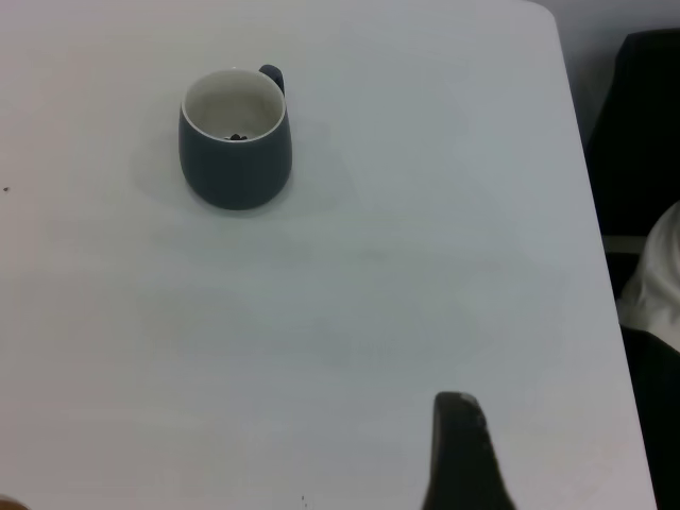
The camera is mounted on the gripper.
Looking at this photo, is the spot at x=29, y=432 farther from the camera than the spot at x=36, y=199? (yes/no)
No

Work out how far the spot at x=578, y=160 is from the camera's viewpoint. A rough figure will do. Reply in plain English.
0.62 m or so.

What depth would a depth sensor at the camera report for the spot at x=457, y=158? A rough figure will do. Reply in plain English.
Around 0.61 m.

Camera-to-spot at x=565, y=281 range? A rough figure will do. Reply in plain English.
Estimated at 0.55 m.

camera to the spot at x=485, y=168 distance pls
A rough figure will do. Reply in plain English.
It's 0.61 m away.

